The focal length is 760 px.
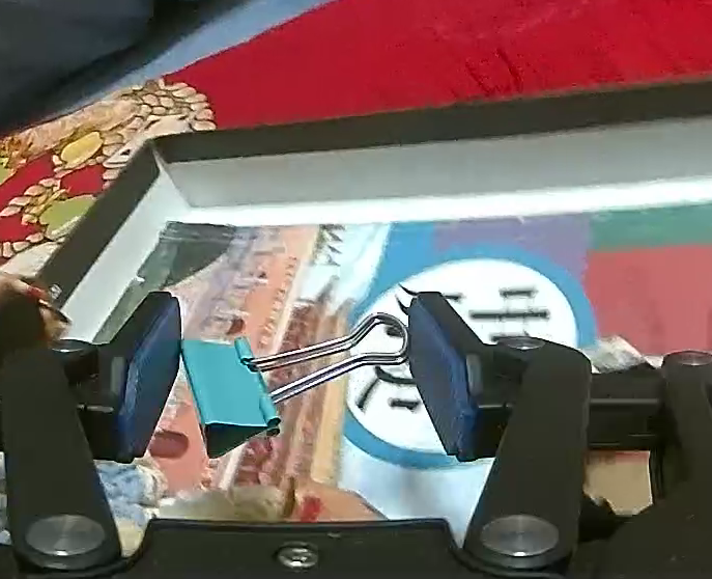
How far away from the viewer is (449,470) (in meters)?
0.205

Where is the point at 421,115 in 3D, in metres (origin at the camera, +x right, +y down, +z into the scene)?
(0.024, -0.062, 0.275)

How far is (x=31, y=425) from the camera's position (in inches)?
3.09

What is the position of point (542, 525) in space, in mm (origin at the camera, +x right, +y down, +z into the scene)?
(16, 21, 64)

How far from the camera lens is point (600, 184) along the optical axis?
9.99 inches

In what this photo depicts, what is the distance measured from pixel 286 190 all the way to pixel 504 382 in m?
0.218

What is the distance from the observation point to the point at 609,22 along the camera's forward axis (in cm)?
34.6

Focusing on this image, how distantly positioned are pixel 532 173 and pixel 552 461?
20.1 centimetres

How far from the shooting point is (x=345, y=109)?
0.376m

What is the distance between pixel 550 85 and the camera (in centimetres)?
32.4

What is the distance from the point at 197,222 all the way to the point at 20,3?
0.840 ft

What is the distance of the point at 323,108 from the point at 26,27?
239mm

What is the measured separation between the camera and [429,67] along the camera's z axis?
1.227ft

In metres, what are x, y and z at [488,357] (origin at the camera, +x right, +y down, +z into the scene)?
(0.018, 0.010, 0.105)

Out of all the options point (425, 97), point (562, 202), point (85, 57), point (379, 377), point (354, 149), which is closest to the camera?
point (379, 377)

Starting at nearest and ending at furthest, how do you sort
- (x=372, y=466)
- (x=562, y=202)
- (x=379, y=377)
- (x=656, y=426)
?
(x=656, y=426) < (x=372, y=466) < (x=379, y=377) < (x=562, y=202)

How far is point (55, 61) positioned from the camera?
1.666ft

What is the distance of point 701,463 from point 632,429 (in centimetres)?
2.4

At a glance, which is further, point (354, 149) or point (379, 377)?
point (354, 149)

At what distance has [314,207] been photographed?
30.3 centimetres

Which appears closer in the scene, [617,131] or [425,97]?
[617,131]

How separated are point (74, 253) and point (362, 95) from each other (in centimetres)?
16.7

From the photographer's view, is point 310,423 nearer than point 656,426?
No
